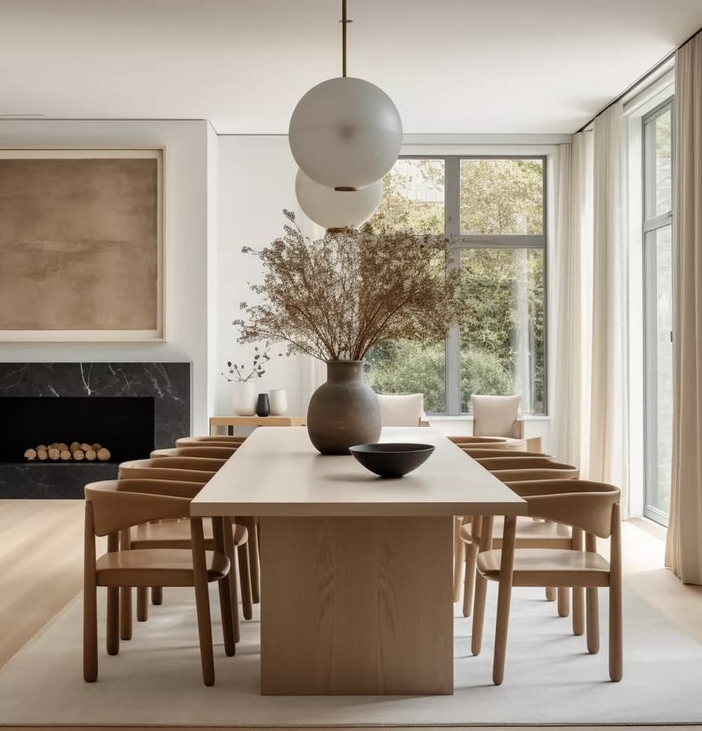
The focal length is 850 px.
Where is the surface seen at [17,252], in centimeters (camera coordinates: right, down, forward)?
(-266, -90, 675)

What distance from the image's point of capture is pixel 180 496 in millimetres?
2986

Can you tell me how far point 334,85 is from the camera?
2646 millimetres

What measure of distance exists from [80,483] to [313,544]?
443 cm

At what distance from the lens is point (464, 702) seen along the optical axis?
2.73m

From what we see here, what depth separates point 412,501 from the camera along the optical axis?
93.3 inches

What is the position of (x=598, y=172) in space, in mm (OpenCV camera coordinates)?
(1849, -1438, 6312)

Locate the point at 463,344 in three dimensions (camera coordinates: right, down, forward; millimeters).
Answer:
(1004, -184, 7562)

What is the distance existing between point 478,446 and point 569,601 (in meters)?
0.90

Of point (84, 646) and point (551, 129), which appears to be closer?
point (84, 646)

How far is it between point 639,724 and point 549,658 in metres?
0.61

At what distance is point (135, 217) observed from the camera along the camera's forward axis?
6773 mm

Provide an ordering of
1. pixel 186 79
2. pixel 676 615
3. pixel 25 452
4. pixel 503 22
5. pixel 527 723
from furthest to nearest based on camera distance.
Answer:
pixel 25 452
pixel 186 79
pixel 503 22
pixel 676 615
pixel 527 723

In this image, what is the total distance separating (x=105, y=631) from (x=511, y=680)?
1.68 metres

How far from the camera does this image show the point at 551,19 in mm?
4672

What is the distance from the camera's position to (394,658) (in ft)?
9.14

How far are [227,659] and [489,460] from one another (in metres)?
1.41

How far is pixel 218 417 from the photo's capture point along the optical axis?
22.3 ft

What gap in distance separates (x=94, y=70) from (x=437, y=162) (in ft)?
10.3

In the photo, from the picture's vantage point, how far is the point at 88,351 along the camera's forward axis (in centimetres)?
680

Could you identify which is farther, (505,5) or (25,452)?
(25,452)

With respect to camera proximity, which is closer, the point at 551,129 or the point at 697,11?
the point at 697,11

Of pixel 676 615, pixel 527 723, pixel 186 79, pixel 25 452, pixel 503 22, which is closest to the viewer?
pixel 527 723
